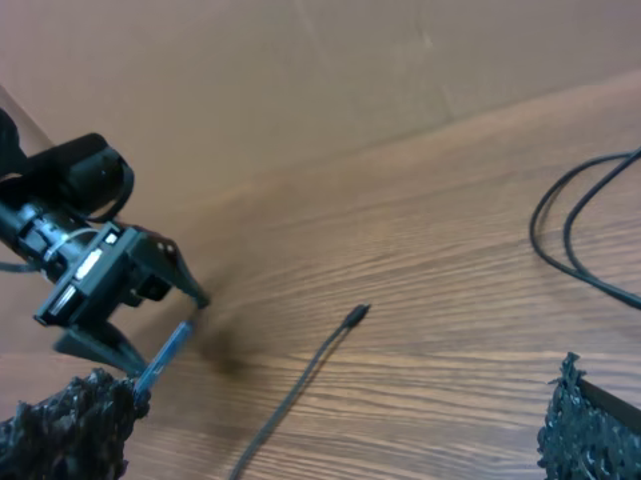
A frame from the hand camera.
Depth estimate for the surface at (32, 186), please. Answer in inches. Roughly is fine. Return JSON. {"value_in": 15}
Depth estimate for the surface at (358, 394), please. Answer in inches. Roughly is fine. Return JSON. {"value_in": 13}
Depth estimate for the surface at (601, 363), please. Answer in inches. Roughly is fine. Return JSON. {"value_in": 10}
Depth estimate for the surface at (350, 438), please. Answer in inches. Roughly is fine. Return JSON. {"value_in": 12}
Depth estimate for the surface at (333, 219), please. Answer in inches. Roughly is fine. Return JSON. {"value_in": 22}
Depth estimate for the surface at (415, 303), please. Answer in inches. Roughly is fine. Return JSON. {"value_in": 15}
